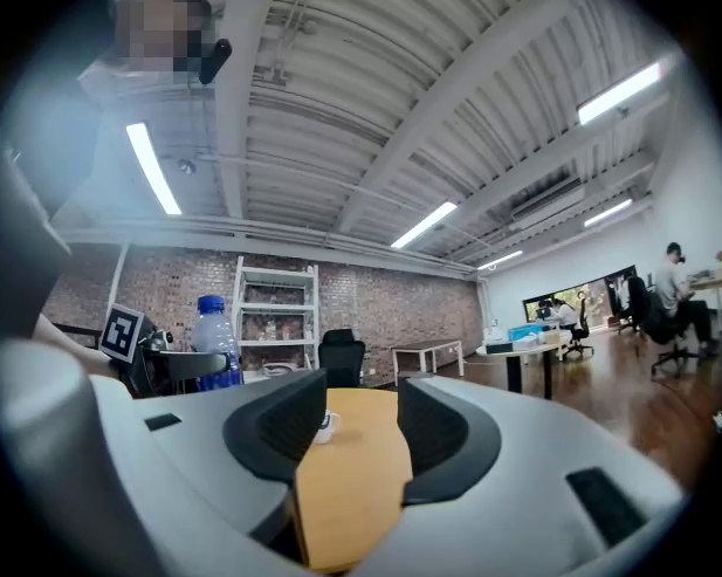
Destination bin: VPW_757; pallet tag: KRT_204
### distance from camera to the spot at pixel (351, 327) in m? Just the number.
3.0

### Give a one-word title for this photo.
Workspace

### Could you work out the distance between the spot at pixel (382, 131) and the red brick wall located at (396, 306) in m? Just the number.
2.9

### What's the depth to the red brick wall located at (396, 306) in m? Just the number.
3.5

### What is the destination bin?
VPW_757

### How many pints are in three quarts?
There are six pints in three quarts.

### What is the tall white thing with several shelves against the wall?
A shelving unit

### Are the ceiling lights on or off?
The ceiling lights are on.

